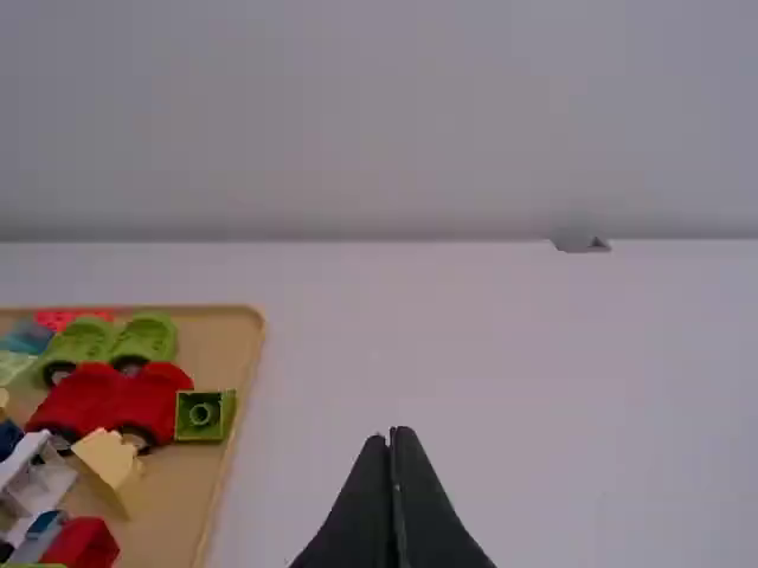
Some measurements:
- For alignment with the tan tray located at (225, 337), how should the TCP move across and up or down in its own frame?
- It's 14.4 centimeters to the left and 14.5 centimeters down.
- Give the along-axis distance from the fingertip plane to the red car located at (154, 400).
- It's 17.5 centimeters.
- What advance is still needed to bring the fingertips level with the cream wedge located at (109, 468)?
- Close to 12.0 centimeters.
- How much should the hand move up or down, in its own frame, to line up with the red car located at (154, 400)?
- The TCP, moving up or down in the tool frame to center on the red car located at (154, 400), needs to go 13.2 centimeters down.
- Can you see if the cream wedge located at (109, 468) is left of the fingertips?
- Yep.
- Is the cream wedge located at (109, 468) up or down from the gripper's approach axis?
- Go down.
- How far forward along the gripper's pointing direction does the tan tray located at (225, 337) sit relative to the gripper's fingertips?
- Roughly 27.5 centimeters.
